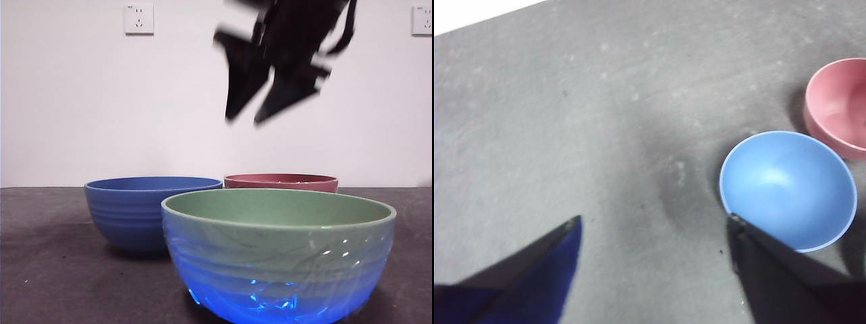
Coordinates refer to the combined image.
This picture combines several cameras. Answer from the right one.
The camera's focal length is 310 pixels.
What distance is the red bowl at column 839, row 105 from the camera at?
Approx. 47.8 cm
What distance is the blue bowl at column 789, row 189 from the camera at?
Approx. 41.6 cm
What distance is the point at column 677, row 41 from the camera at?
Approx. 59.1 cm
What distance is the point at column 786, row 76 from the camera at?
Approx. 52.3 cm
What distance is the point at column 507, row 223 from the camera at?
Approx. 45.3 cm
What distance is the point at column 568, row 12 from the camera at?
Approx. 67.1 cm
